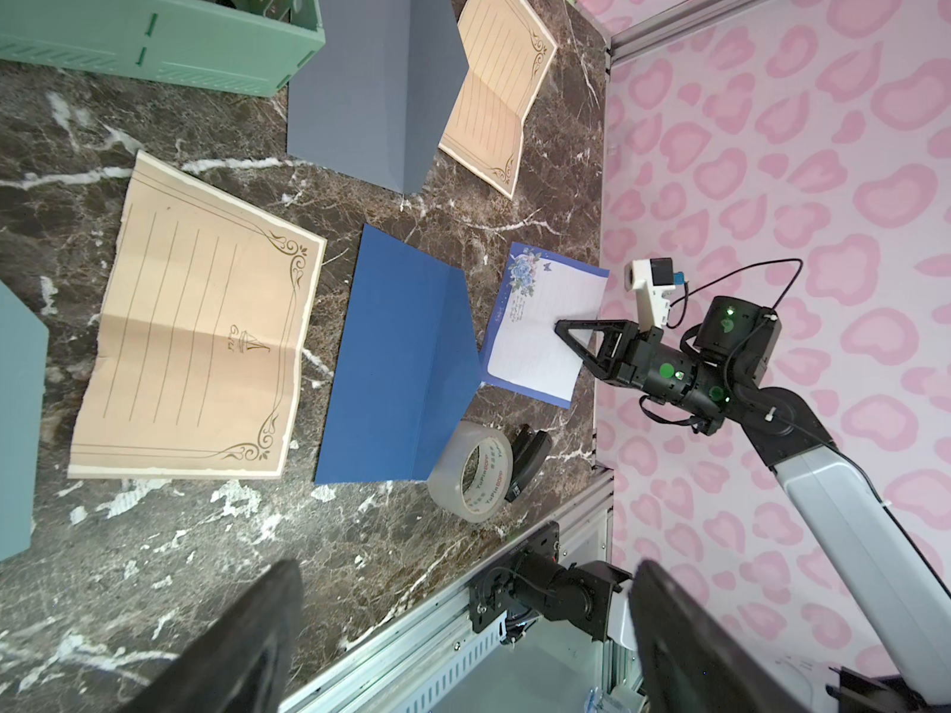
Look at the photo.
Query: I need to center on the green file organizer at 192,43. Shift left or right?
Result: left
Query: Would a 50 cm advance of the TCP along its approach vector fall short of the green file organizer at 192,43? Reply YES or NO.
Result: NO
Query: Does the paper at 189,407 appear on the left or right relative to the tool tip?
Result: left
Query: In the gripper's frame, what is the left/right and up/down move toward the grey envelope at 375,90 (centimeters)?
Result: left 8.1 cm, up 12.5 cm
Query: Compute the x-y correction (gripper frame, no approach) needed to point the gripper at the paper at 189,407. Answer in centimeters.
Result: left 18.5 cm, down 6.0 cm
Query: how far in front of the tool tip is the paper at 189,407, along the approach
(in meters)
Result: roughly 0.160 m
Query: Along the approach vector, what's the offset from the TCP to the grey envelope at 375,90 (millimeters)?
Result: roughly 354 mm
